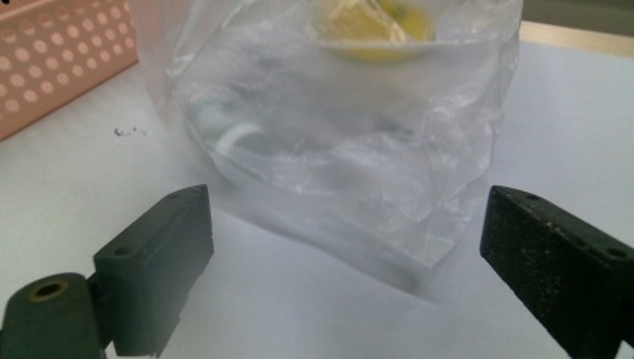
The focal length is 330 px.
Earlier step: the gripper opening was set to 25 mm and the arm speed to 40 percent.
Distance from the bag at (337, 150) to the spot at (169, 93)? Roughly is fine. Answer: Roughly 18 cm.
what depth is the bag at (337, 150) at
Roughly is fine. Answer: Roughly 24 cm.
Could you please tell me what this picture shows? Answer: A translucent plastic bag with something yellow in or behind it sits between two dark gripper fingers, above a white surface.
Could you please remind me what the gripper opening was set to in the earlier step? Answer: 25 mm
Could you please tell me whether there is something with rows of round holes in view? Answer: Yes, there is.
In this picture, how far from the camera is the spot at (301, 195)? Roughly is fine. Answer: Roughly 21 cm.
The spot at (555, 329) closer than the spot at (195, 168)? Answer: Yes.
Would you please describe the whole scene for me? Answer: A crinkled, see-through plastic bag is in the middle of the view over a white surface, with a yellow item showing at its top. Part of a pinkish-orange perforated basket is at the upper left. Two dark gripper fingers reach in from the lower left and right.
